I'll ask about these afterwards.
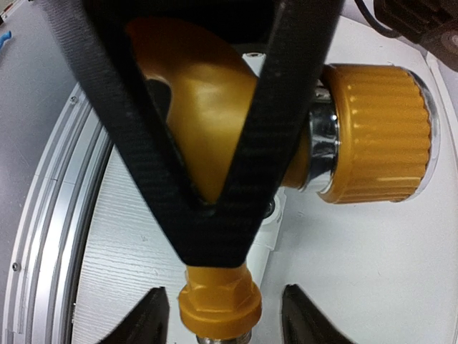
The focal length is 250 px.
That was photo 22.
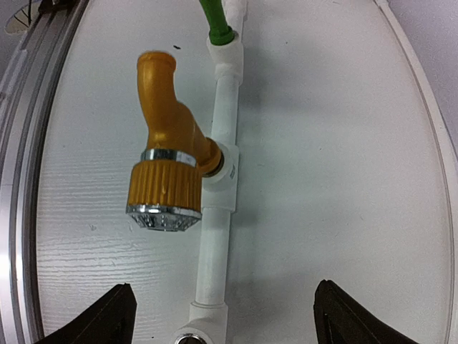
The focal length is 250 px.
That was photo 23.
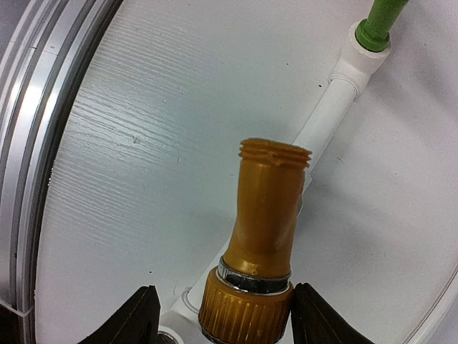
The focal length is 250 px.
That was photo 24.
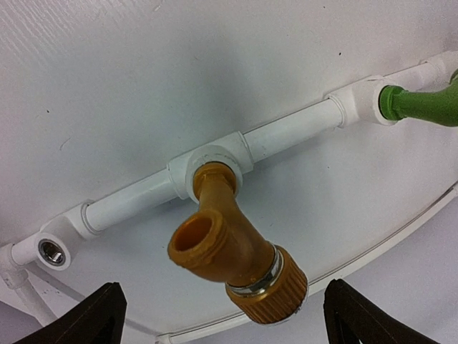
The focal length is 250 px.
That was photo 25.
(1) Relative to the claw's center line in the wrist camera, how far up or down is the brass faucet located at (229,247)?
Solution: Up: 34 mm
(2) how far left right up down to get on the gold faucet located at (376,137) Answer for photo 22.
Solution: Right: 35 mm and up: 72 mm
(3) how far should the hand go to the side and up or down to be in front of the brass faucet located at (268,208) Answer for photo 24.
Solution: Right: 11 mm and up: 44 mm
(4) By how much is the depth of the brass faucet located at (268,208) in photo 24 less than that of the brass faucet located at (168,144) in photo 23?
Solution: 41 mm
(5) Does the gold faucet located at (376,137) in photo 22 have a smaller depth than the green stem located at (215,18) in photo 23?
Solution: Yes
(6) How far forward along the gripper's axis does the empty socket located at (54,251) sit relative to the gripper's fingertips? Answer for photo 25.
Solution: 57 mm
